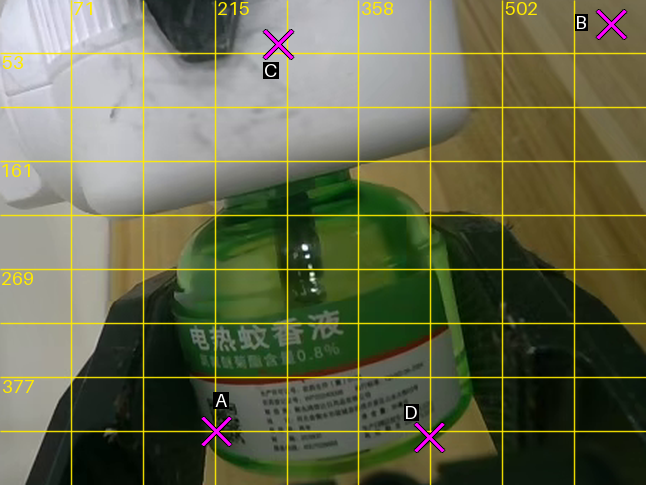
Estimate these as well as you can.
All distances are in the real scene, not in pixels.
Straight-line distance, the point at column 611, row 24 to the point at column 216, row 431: 24.6cm.
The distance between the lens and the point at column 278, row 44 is 6.0cm.
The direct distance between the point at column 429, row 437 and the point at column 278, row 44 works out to 5.4cm.
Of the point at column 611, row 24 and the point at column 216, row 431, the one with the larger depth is the point at column 611, row 24.
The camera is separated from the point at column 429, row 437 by 7.7cm.
